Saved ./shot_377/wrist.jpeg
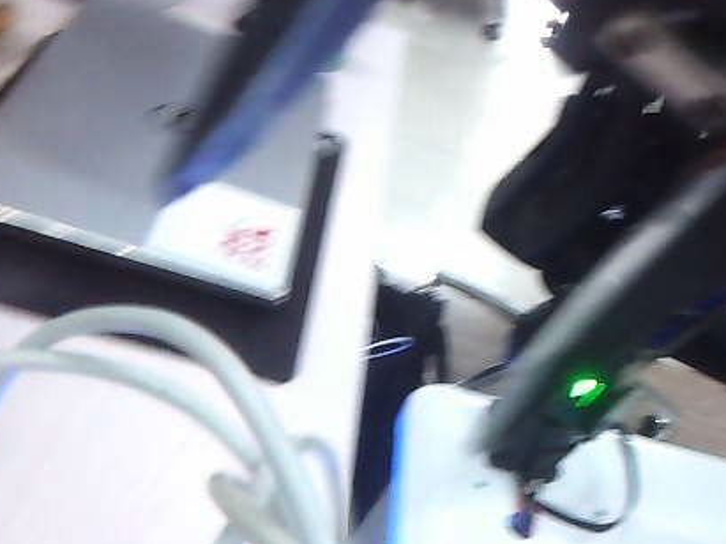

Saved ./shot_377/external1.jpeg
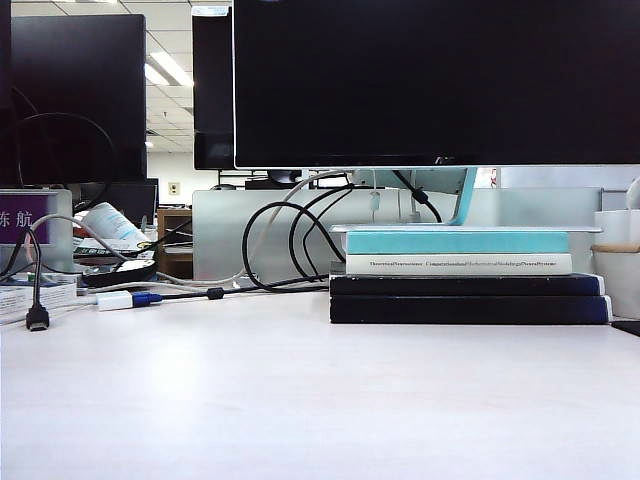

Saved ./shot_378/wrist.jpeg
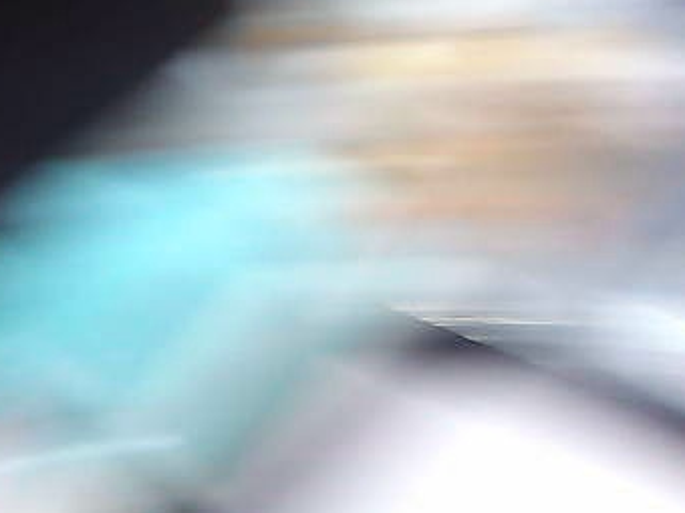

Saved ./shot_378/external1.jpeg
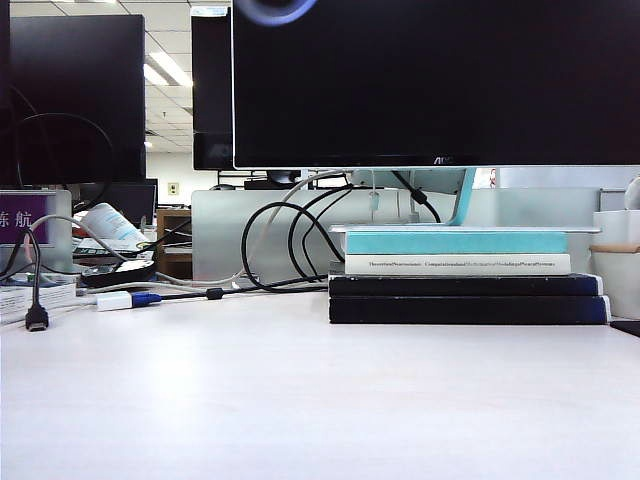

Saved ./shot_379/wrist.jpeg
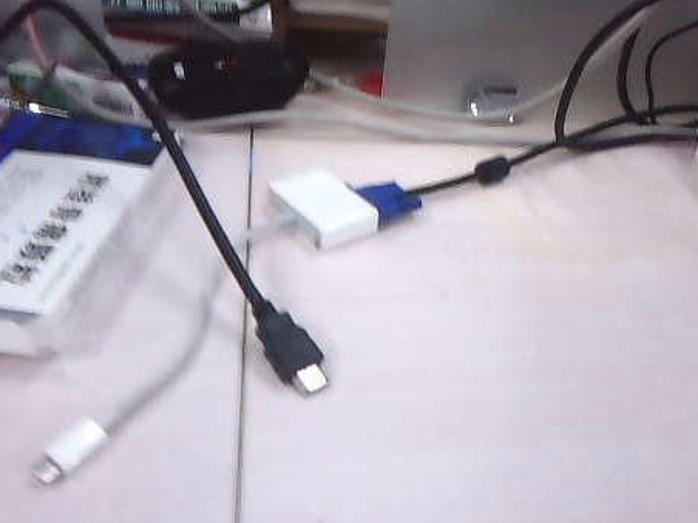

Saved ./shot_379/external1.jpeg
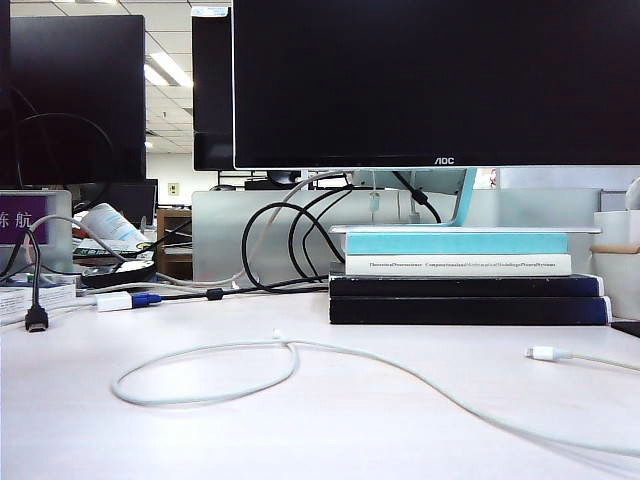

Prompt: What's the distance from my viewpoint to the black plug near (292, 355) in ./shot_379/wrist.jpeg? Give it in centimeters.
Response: 29.5

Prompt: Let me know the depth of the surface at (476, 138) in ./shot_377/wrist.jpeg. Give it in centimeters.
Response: 232.6

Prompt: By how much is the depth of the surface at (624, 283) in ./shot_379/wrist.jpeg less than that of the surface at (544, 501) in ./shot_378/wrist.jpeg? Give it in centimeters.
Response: 17.1

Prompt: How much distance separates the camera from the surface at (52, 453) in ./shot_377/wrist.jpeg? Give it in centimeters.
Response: 45.8

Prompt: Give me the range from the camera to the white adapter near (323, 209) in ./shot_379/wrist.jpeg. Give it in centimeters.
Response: 39.3

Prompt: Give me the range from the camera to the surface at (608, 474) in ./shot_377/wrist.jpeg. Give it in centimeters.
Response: 57.4

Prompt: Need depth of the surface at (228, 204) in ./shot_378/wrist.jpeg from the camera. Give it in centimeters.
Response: 60.1

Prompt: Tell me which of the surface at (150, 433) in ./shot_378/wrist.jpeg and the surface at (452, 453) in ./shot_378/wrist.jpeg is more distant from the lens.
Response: surface at (452, 453) in ./shot_378/wrist.jpeg

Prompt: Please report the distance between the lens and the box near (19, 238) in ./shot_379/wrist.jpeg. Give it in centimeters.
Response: 33.4

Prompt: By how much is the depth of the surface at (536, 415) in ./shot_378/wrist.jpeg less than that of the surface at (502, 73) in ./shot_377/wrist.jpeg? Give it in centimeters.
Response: 209.0

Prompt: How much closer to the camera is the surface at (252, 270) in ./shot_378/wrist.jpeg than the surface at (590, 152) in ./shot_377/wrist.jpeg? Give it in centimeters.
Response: 68.3

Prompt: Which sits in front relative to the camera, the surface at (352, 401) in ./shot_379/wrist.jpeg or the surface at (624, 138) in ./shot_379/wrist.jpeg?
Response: surface at (352, 401) in ./shot_379/wrist.jpeg

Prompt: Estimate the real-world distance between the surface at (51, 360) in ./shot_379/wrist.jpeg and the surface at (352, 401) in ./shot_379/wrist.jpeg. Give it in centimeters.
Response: 12.8

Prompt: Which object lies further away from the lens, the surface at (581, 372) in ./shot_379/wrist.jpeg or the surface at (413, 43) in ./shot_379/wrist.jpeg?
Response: surface at (413, 43) in ./shot_379/wrist.jpeg

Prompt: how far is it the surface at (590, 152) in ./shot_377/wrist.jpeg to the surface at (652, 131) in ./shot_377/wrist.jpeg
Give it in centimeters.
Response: 10.4

